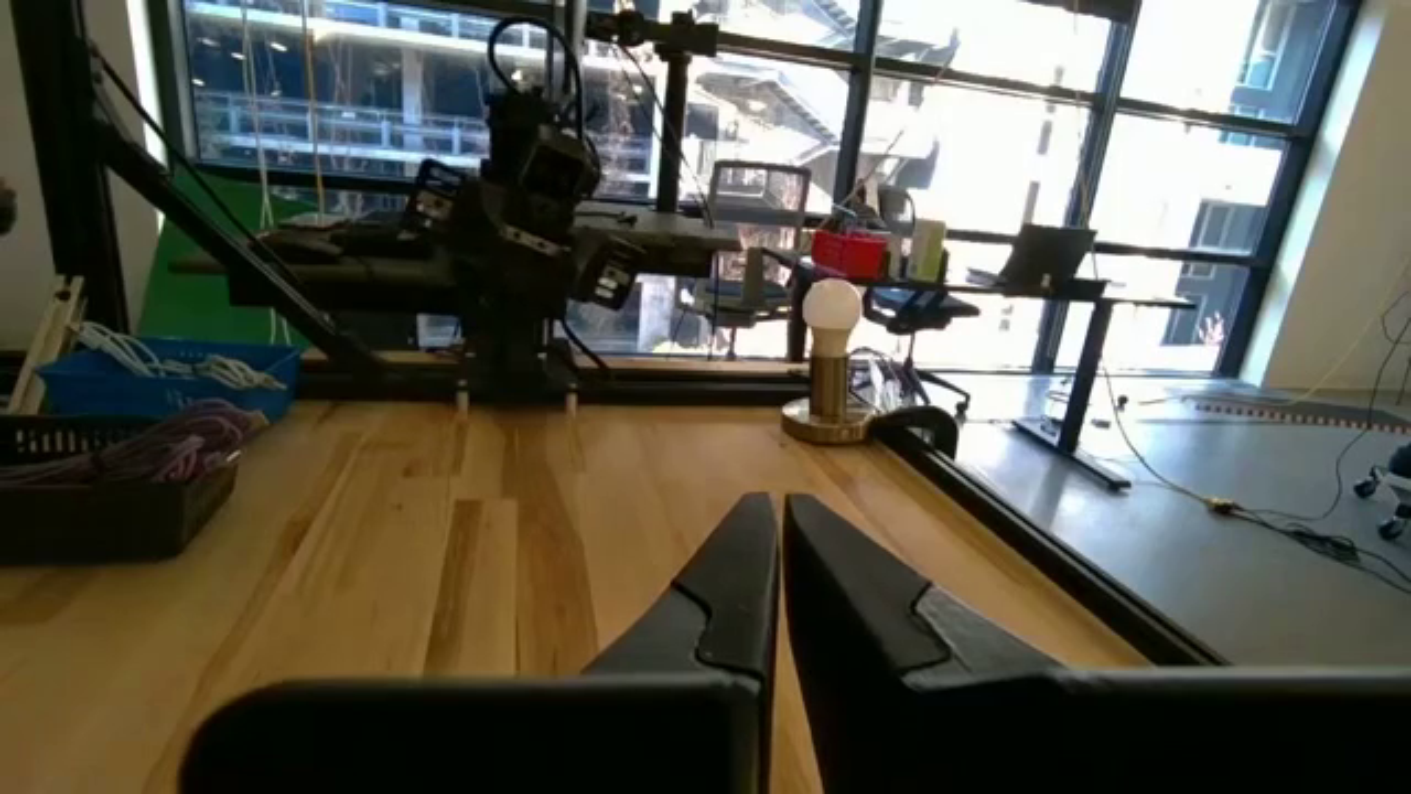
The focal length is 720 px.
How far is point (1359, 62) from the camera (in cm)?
408.4
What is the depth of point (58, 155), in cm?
57.2
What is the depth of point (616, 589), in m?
0.44
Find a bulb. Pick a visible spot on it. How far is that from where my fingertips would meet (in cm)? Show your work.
Where the fingertips would meet: at (787, 523), depth ≈ 10.9 cm
Bulb: at (830, 301), depth ≈ 70.9 cm
Forward = object depth - fingertip depth = 70.9 - 10.9 = 60.0 cm
Right of the fingertips ≈ 10.1 cm
Down from the fingertips ≈ -11.7 cm
Total distance = √(forward² + right² + down²) = √(60.0² + 10.1² + (-11.7)²) = 62.0 cm
